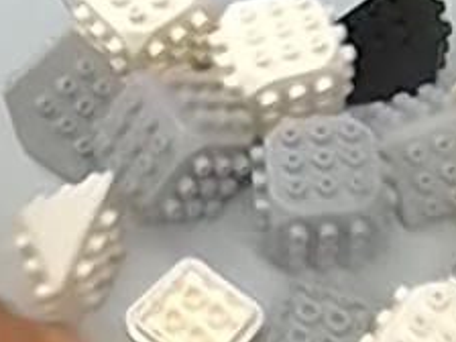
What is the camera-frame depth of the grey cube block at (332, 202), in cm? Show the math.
Edge pixels: (323, 115), (323, 271)
Real size across the line of sight: about 4.2 cm
Apparent size = 271 - 115 = 156 px
Focal length: about 1240 px
Depth = focal length * real size / apparent size = 1240 * 4.2 / 156 = 33.4 cm
